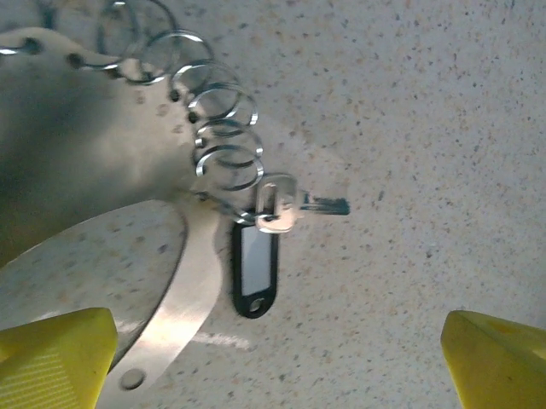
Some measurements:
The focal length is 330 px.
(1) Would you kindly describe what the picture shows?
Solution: A silver key and a black tag lie on a speckled surface beside a curved metal object with a chain of wire rings, with two yellow gripper fingers visible at the lower edges.
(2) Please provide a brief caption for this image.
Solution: Key and tag beside metal rings
(3) From where this photo was taken, how far away is the black tag at pixel 255,270? Tell me briefly.
Solution: Somewhere near 143 millimeters.
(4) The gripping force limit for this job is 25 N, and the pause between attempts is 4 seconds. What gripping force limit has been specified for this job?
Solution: 25 N
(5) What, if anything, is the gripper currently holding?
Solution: Nothing
